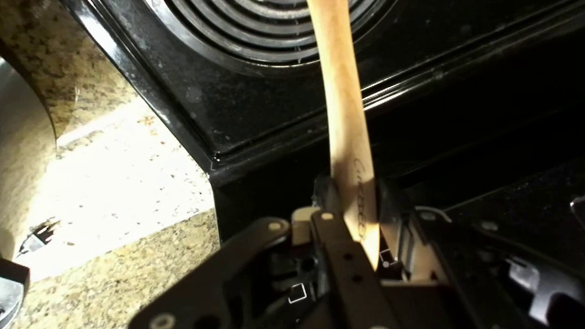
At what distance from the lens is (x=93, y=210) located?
1.544 feet

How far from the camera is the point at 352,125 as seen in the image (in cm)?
16.0

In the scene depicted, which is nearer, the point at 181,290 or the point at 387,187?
the point at 181,290

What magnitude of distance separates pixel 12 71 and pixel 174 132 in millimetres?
131

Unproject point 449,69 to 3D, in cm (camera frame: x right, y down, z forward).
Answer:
(15.2, -9.2, 35.5)

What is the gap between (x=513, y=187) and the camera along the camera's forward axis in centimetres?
25.8

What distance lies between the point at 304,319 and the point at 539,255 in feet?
0.234

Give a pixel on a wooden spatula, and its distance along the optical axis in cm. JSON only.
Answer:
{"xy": [343, 98], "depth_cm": 16.1}

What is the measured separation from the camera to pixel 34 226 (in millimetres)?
461

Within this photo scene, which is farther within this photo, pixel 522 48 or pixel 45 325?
pixel 45 325

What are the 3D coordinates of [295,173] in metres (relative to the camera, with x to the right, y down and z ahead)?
(0.003, 0.009, 0.360)

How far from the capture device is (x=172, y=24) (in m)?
0.283

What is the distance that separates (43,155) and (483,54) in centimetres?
41.5

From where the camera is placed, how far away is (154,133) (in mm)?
413

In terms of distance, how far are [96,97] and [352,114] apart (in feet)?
1.020

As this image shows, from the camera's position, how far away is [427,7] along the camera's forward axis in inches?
12.67

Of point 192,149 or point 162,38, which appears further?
point 192,149

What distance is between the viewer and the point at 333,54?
162mm
